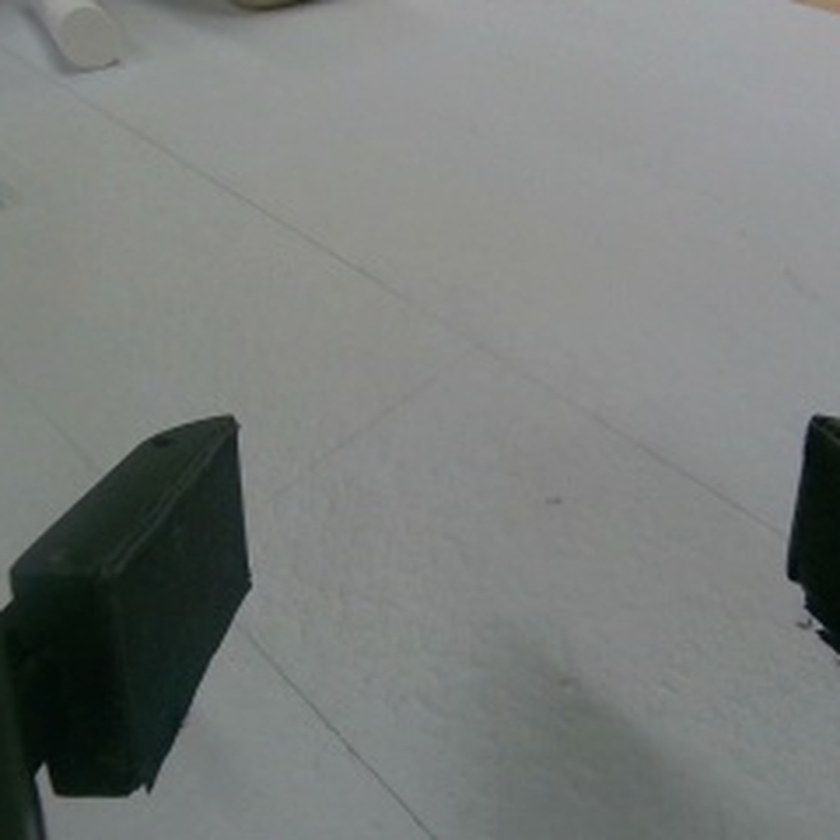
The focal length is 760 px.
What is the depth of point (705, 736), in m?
0.133
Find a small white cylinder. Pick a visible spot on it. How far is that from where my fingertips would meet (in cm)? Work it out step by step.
Where the fingertips would meet: pixel (510, 463), depth ~ 11.2 cm
Small white cylinder: pixel (78, 36), depth ~ 31.1 cm
Forward = object depth - fingertip depth = 31.1 - 11.2 = 19.9 cm
Right of the fingertips ~ -16.2 cm
Down from the fingertips ~ -16.4 cm
Distance = sqrt(forward**2 + right**2 + down**2) = sqrt(19.9**2 + (-16.2)**2 + (-16.4)**2) = 30.5 cm
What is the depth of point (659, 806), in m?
0.125
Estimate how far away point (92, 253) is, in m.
0.230
